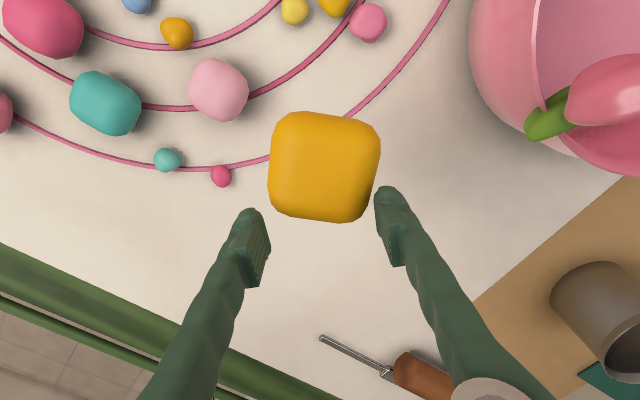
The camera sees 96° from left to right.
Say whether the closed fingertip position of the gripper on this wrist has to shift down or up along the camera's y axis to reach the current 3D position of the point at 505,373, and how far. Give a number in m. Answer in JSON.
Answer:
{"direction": "down", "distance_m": 0.027}

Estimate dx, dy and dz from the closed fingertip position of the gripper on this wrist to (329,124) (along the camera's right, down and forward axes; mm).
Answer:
(5, -54, -24)

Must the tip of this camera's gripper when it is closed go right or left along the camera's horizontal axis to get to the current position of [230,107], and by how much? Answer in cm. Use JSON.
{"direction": "left", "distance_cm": 8.8}

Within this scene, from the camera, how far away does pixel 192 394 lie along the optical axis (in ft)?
0.277

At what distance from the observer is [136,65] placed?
11.86 inches

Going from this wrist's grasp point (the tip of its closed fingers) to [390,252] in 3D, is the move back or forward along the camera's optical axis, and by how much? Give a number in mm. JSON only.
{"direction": "back", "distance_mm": 34}

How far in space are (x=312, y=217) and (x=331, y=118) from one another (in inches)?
2.27

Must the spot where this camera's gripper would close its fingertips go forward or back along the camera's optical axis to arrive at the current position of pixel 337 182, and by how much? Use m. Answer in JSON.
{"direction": "back", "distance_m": 0.019}

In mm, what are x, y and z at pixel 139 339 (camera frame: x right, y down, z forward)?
(-292, 226, 467)

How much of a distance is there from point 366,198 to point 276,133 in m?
0.063

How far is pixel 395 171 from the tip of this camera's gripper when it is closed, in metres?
0.200

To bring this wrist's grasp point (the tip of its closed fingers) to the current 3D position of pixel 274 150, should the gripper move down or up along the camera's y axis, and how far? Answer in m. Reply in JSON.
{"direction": "up", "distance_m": 0.041}

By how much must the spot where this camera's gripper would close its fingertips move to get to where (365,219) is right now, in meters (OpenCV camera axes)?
(0.059, 0.011, 0.198)

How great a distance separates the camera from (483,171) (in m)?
0.347

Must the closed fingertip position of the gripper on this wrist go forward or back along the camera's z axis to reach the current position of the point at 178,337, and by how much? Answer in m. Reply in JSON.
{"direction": "back", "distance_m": 0.080}

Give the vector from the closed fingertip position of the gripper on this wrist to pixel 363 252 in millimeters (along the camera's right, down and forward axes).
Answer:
(59, 58, 219)

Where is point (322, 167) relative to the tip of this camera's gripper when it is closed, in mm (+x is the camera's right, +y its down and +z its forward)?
(1, -31, -22)

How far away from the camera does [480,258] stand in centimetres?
39.8

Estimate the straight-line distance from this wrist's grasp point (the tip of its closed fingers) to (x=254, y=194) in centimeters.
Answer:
20.3

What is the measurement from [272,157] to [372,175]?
57 millimetres
